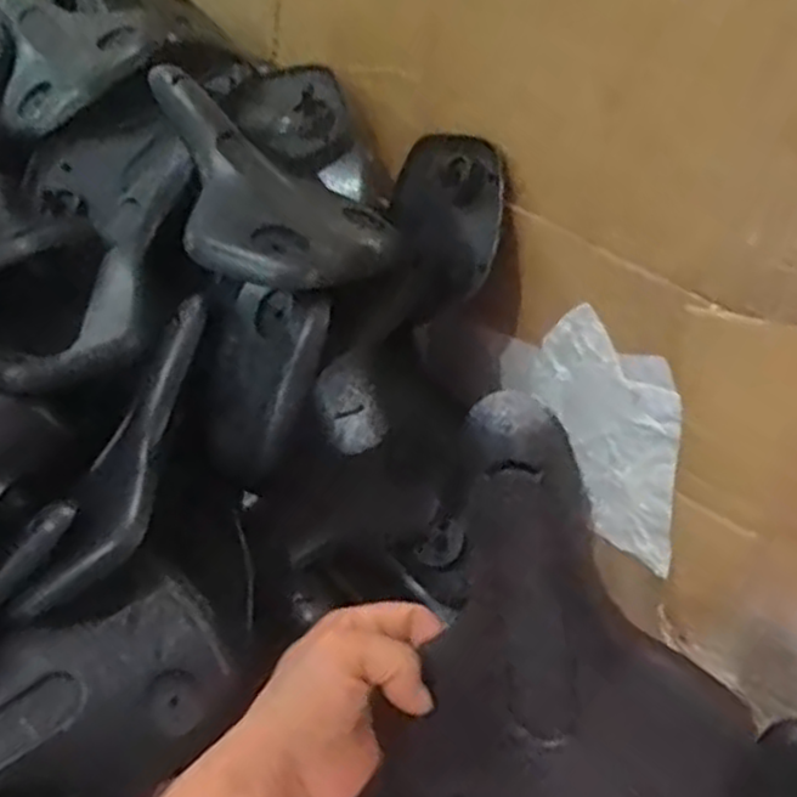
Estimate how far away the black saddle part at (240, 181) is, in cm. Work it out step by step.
Opposite edges: (147, 78), (392, 258)
True size ≈ 22.5 cm
Apparent size = √((392 - 147)² + (258 - 78)²) = 304 px
Focal length ≈ 900 px
Depth = focal length · true size / apparent size = 900 · 22.5 / 304 = 66.6 cm
